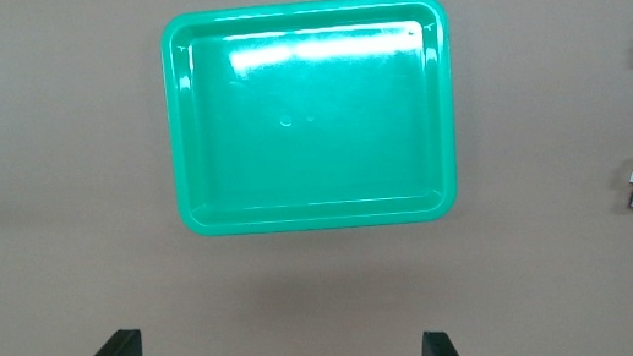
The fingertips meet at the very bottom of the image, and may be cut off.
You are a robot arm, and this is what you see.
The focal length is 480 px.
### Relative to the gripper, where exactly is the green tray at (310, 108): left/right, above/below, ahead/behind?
The move is 0.6 centimeters to the right, 9.2 centimeters up and 42.6 centimeters forward.

